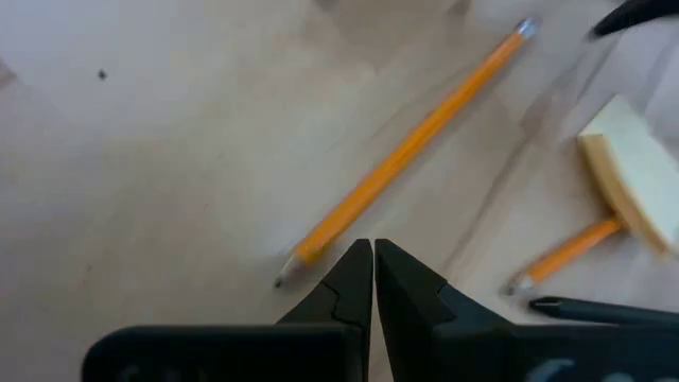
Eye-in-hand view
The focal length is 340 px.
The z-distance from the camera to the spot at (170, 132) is 107 mm.
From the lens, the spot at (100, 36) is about 102 mm away.
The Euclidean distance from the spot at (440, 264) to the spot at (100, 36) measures 139 mm.
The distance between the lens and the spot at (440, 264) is 136 mm.
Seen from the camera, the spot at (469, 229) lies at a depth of 145 mm.
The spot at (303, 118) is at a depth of 125 mm.
